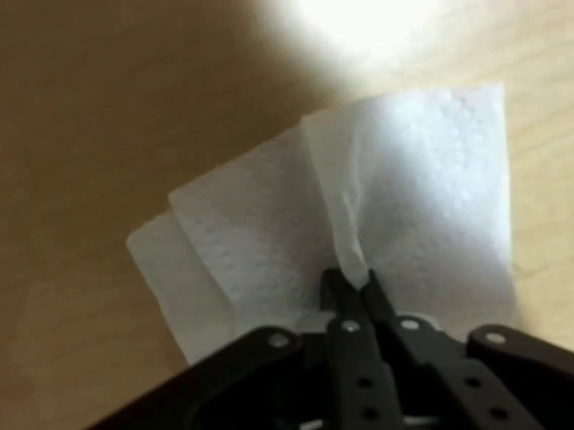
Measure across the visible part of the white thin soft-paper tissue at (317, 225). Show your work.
Real size ~ 12.4 cm
Opposite edges: (127, 244), (509, 207)
Apparent size = sqrt((509 - 127)**2 + (244 - 207)**2) = 384 px
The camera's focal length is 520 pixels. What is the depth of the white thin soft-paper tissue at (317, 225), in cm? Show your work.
Depth = focal length * real size / apparent size = 520 * 12.4 / 384 = 16.8 cm
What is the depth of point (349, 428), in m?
0.084
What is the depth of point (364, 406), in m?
0.091
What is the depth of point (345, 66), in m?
0.158
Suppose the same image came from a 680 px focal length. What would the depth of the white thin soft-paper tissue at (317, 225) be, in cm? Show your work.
Depth = focal length * real size / apparent size = 680 * 12.4 / 384 = 22.0 cm
